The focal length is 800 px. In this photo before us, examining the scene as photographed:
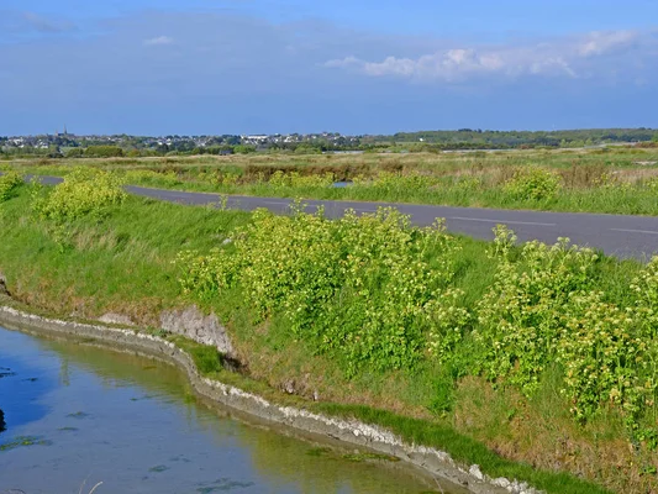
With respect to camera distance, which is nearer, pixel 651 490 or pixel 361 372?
pixel 651 490

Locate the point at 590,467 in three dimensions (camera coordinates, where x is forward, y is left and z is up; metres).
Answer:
(10.11, -3.28, -2.76)

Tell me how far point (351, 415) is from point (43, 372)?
767 cm

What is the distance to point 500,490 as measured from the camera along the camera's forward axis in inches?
408

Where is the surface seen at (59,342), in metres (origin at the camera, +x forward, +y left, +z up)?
(19.55, 6.57, -2.34)

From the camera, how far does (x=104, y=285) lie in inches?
839

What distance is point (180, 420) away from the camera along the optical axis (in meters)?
13.9

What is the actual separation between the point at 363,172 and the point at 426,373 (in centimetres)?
5039

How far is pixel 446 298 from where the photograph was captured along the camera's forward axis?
513 inches

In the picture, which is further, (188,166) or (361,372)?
(188,166)

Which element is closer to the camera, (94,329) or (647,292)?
(647,292)

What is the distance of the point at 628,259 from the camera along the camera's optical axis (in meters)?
13.4

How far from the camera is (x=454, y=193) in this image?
28.3 metres

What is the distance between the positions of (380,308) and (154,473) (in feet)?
15.4

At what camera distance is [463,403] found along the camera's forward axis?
39.0 feet

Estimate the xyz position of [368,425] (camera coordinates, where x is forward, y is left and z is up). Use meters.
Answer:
(12.48, -0.61, -2.77)

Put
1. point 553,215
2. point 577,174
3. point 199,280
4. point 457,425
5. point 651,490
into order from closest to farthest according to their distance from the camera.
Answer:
point 651,490 < point 457,425 < point 199,280 < point 553,215 < point 577,174

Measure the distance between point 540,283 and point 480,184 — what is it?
22294 millimetres

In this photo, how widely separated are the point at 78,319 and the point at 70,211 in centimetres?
759

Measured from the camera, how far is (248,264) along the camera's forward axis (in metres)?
17.6

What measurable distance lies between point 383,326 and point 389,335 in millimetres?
374

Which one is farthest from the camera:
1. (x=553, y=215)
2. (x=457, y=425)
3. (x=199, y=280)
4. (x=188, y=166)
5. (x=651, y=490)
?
(x=188, y=166)

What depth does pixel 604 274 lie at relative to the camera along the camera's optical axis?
1283cm
